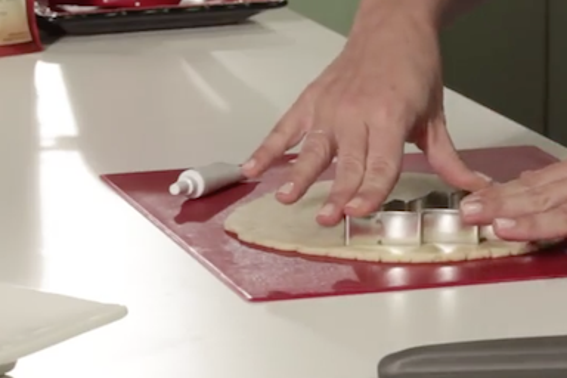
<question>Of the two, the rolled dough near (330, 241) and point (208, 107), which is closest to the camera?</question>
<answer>rolled dough near (330, 241)</answer>
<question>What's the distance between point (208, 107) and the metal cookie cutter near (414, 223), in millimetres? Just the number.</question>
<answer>439</answer>
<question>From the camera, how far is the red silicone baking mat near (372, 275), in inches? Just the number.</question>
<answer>50.2</answer>
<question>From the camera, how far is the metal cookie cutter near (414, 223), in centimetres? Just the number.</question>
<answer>132.7</answer>
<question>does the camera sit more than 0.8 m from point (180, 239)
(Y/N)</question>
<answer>Y</answer>
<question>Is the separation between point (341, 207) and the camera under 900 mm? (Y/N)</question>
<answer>N</answer>
